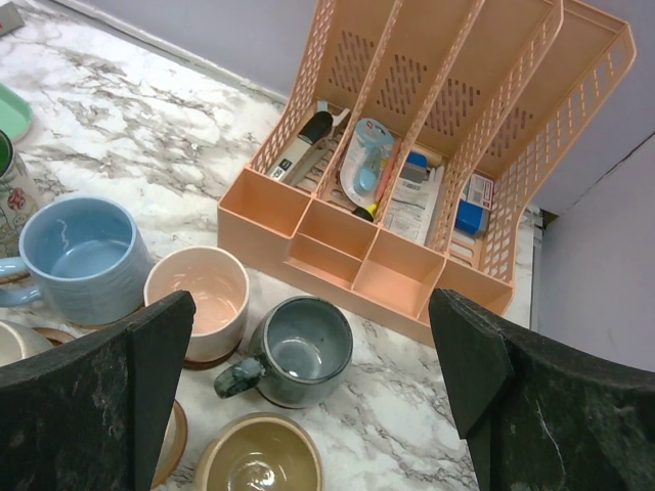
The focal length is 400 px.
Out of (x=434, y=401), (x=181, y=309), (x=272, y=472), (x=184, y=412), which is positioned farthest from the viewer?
(x=434, y=401)

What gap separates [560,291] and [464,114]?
11.34 inches

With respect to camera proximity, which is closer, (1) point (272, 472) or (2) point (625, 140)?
(1) point (272, 472)

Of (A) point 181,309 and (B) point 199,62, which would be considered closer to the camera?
(A) point 181,309

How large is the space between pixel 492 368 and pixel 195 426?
1.159 feet

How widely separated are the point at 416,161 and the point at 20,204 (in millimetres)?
484

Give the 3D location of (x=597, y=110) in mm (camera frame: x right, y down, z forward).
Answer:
(287, -146, 427)

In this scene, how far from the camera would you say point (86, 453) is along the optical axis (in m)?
0.082

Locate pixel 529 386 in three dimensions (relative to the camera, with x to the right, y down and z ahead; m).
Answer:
(0.040, 0.027, 0.079)

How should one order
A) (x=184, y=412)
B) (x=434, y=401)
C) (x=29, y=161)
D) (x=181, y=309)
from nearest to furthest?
1. (x=181, y=309)
2. (x=184, y=412)
3. (x=434, y=401)
4. (x=29, y=161)

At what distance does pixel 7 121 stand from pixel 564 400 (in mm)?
644

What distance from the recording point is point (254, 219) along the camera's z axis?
0.510 meters

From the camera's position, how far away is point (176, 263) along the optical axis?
0.368 meters

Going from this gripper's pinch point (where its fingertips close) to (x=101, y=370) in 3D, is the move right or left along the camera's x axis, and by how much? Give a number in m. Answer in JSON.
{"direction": "left", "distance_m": 0.043}

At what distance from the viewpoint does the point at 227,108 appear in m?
0.608

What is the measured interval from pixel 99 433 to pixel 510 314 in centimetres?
53.4

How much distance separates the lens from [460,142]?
24.07 inches

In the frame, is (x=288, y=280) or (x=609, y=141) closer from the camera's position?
(x=288, y=280)

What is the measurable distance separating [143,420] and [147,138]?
515 mm

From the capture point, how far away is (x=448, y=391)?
0.427 ft

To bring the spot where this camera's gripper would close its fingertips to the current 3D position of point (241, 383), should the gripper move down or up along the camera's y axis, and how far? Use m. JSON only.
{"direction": "down", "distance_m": 0.094}

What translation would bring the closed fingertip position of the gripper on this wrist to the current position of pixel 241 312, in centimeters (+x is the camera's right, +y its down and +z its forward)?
(-6.8, 3.7, 19.4)

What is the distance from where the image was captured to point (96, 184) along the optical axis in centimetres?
48.6

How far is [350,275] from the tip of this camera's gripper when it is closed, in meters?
0.324

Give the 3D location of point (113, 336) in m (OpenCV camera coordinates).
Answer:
(-0.052, 0.021, 0.097)

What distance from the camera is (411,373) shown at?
454mm

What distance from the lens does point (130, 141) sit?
0.532m
